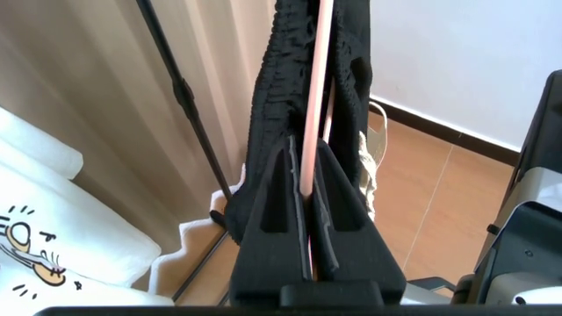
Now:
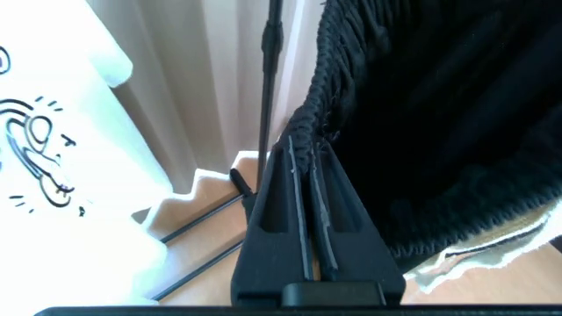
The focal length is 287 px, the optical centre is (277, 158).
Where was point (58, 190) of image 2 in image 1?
[52, 273]
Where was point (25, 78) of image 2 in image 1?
out of view
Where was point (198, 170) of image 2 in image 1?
[181, 225]
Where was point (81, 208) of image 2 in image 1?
[76, 282]
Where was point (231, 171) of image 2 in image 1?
[211, 214]
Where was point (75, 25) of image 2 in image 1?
[23, 141]
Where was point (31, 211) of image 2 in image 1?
[34, 295]
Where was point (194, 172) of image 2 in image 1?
[178, 228]
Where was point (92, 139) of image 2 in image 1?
[68, 227]
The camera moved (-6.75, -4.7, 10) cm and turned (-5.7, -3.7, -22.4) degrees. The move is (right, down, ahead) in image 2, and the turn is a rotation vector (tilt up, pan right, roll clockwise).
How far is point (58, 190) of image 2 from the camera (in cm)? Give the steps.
In image 1: (52, 273)
Lens distortion: small
Corrected for the turn = (52, 273) rotated by (5.7, 3.7, 22.4) degrees = (65, 154)
Parallax in y = 154 - 190 = -36 px
Pixels from centre = 154 - 158 = -4 px
Depth = (focal length * move down - pixels from centre * move ahead) / parallax = (287 * (-4.7) - (-4) * 10) / (-36) = (-1348.9 - (-40)) / (-36) = -1308.9 / (-36) = 36.4 cm
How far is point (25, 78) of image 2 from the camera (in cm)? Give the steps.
In image 1: out of view, so can't triangulate
Depth: about 35.1 cm
